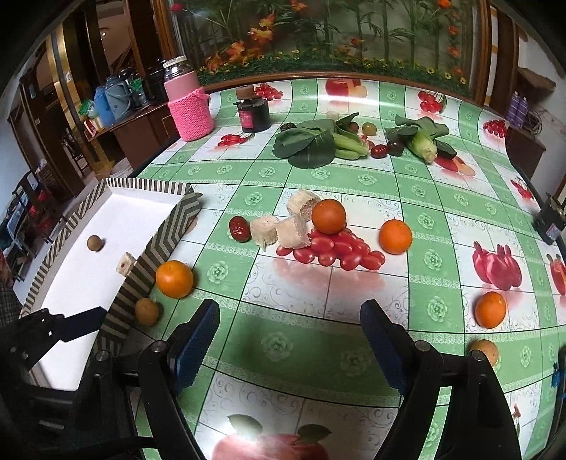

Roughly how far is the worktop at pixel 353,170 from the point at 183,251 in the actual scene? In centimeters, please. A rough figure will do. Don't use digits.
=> Twenty-three centimetres.
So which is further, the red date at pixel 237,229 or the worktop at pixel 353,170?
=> The worktop.
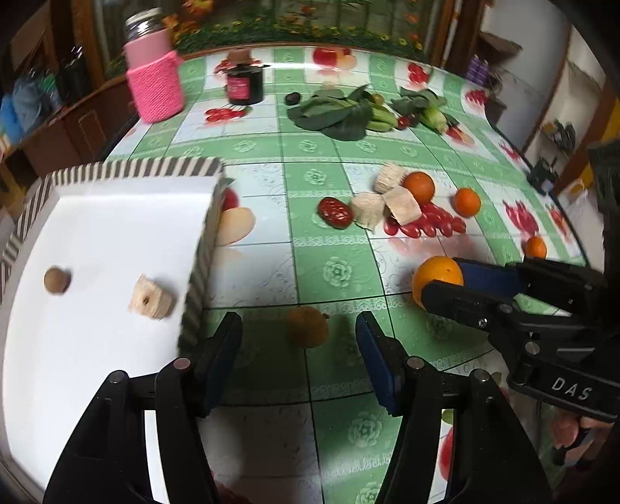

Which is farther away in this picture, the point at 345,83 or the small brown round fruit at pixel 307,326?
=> The point at 345,83.
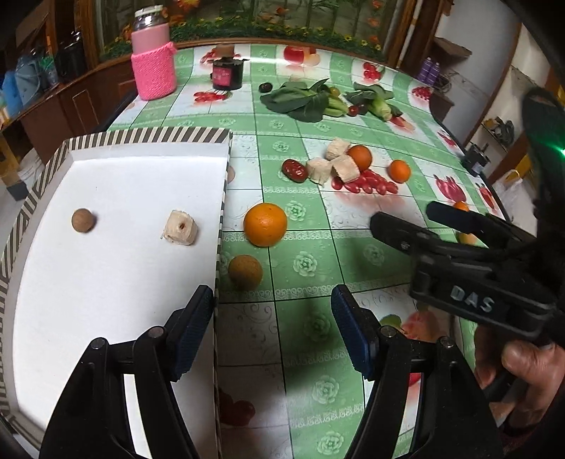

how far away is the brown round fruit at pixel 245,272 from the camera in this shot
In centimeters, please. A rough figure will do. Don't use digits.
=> Fourteen centimetres.
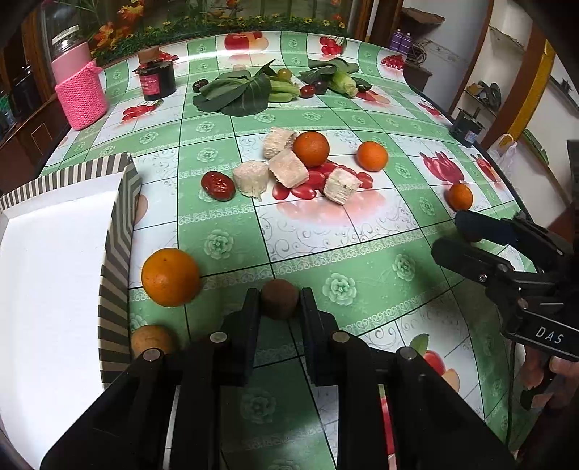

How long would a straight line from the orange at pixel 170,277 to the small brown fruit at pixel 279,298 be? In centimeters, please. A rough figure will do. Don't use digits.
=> Six centimetres.
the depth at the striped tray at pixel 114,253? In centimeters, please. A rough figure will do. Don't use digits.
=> Eleven centimetres.
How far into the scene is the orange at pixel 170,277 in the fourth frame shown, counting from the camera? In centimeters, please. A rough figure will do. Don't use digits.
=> Ten centimetres.
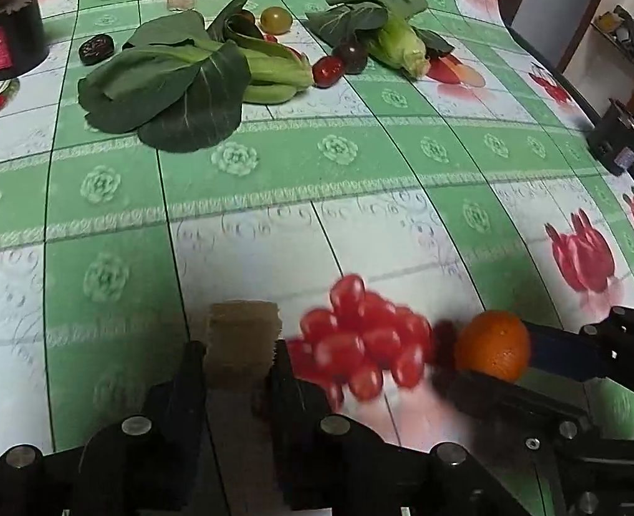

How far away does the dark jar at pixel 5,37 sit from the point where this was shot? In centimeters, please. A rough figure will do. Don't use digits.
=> Sixteen centimetres.
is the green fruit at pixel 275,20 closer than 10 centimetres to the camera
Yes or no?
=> No.
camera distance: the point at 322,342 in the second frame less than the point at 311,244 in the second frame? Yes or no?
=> Yes.
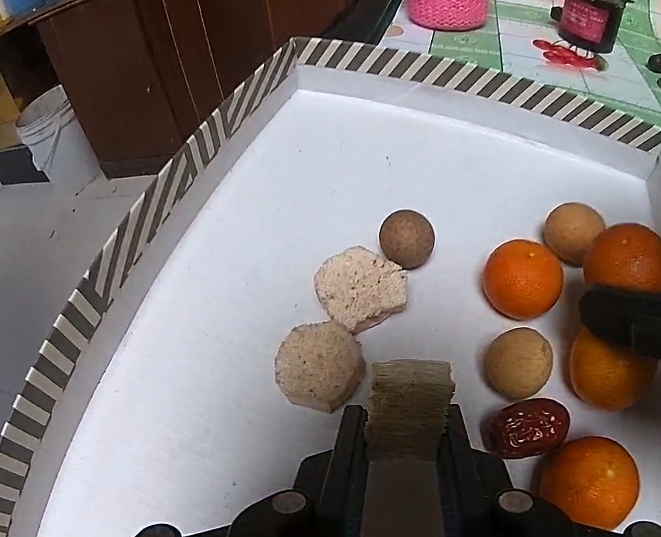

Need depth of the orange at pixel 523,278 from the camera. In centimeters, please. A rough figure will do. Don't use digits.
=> Fourteen centimetres.
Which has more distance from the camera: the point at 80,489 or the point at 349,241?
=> The point at 349,241.
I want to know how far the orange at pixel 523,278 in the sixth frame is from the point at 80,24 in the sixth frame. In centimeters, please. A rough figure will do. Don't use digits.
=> One hundred forty-four centimetres.
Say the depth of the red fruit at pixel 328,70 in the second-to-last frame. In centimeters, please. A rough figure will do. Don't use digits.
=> Twenty-three centimetres.
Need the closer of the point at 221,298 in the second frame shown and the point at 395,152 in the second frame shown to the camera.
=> The point at 221,298 in the second frame shown.
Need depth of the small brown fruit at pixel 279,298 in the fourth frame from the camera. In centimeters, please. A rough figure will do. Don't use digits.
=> Eleven centimetres.
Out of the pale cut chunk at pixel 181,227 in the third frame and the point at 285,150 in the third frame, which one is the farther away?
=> The point at 285,150 in the third frame.
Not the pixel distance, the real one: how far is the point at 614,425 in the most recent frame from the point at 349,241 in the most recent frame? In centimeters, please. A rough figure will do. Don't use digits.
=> Thirteen centimetres.
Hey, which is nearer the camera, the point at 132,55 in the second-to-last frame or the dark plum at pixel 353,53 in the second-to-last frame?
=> The point at 132,55 in the second-to-last frame.
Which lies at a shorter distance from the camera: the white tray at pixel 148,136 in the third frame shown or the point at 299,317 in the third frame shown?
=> The point at 299,317 in the third frame shown.
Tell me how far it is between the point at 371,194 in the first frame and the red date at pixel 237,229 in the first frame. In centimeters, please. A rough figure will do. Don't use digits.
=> Fifteen centimetres.
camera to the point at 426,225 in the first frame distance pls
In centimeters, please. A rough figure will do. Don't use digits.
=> Twenty centimetres.
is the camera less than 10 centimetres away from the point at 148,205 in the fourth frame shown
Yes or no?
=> No.
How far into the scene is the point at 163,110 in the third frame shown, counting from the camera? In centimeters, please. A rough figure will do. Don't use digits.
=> Twenty-eight centimetres.
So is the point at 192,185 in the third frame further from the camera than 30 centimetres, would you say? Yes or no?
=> No.
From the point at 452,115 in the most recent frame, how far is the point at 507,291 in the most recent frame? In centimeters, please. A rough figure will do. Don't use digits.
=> Thirteen centimetres.
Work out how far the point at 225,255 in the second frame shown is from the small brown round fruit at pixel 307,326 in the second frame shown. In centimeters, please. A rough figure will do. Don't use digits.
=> Eight centimetres.
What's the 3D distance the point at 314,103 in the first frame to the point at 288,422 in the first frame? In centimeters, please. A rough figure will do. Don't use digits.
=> Fifty-two centimetres.
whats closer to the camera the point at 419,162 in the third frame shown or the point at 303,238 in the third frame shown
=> The point at 303,238 in the third frame shown.
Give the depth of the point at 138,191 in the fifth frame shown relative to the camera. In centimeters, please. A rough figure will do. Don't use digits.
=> Sixteen centimetres.
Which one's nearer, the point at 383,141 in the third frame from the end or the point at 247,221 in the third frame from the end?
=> The point at 247,221 in the third frame from the end.
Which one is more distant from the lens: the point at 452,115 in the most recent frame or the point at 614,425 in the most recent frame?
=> The point at 452,115 in the most recent frame.
